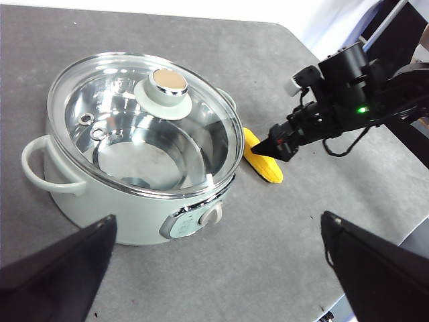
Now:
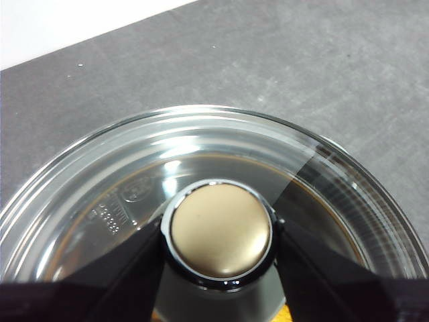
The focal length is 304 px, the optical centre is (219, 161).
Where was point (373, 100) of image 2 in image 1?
[261, 108]
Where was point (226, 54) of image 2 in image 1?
[180, 54]
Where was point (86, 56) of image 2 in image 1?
[79, 19]
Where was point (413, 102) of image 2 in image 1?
[283, 117]
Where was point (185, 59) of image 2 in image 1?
[151, 46]
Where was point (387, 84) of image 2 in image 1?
[272, 103]
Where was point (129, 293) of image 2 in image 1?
on the gripper
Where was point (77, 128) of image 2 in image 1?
[67, 59]
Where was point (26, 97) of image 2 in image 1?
[30, 28]
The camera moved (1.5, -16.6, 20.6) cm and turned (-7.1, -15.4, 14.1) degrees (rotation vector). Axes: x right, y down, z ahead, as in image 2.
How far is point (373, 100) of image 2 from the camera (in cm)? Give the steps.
In image 1: (261, 108)
Lens distortion: small
With the camera's turn undone = (261, 108) rotated by (7.1, 15.4, -14.1) degrees = (331, 42)
Parallax in y = 42 − 100 = -58 px
Pixels from centre = 42 − 161 = -119 px
Depth = (focal length × move down − pixels from centre × move ahead) ÷ parallax = (304 × (-16.6) − (-119) × 20.6) ÷ (-58) = (-5046.4 − (-2451.4)) ÷ (-58) = -2595 ÷ (-58) = 44.7 cm
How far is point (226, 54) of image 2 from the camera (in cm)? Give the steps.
In image 1: (180, 54)
Lens distortion: small
With the camera's turn undone = (180, 54) rotated by (7.1, 15.4, -14.1) degrees = (231, 14)
Parallax in y = 14 − 54 = -40 px
Pixels from centre = 14 − 161 = -147 px
Depth = (focal length × move down − pixels from centre × move ahead) ÷ parallax = (304 × (-16.6) − (-147) × 20.6) ÷ (-40) = (-5046.4 − (-3028.2)) ÷ (-40) = -2018.2 ÷ (-40) = 50.5 cm
